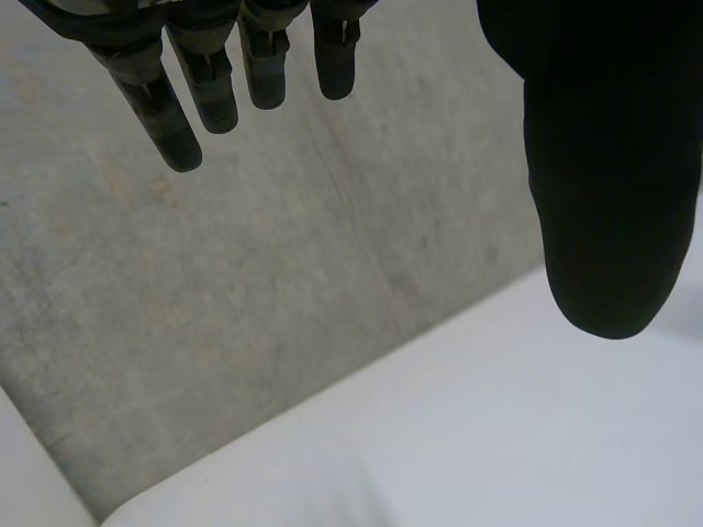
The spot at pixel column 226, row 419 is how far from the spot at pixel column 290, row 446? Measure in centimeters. 14.6 centimeters
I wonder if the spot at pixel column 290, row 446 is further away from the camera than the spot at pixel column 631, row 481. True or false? true
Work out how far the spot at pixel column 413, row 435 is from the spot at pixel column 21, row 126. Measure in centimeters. 66.0 centimeters
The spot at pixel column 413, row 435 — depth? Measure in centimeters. 51.3 centimeters
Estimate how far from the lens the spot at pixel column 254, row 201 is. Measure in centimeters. 67.6 centimeters
